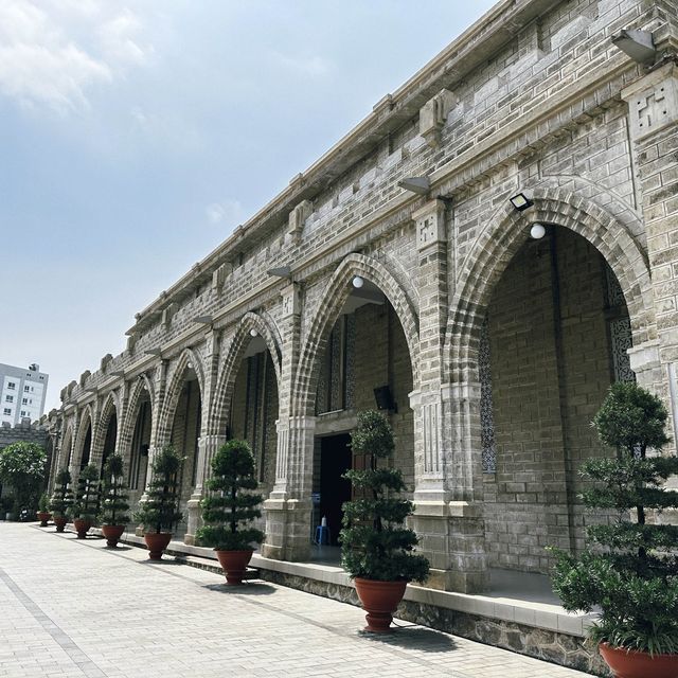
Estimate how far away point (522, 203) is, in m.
6.793
